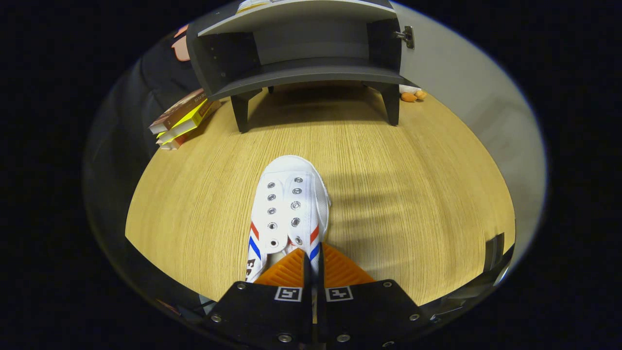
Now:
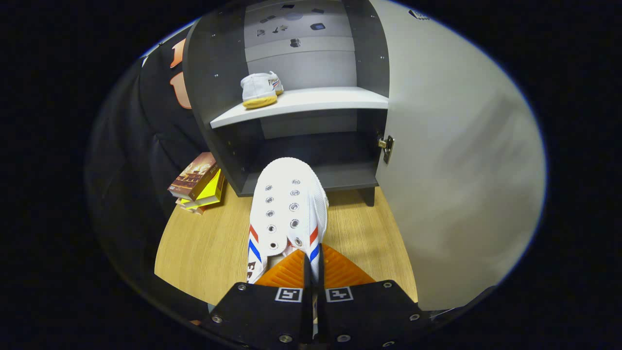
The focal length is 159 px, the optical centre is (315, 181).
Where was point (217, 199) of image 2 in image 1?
[195, 125]
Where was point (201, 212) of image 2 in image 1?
[177, 146]
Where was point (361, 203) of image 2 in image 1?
[380, 121]
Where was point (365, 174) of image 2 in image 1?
[385, 71]
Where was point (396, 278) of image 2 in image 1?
[441, 231]
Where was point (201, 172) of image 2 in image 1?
[184, 102]
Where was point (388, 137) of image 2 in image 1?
[406, 27]
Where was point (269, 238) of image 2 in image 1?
moved
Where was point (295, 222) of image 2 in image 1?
moved
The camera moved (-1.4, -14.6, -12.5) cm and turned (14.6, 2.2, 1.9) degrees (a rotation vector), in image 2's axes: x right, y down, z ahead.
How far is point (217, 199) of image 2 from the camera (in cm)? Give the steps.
Same point in image 1: (195, 125)
Lens distortion: too large to triangulate
Depth by eye ≈ 44.5 cm
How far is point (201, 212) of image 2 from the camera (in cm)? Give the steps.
Same point in image 1: (177, 146)
Lens distortion: too large to triangulate
Depth by eye ≈ 44.9 cm
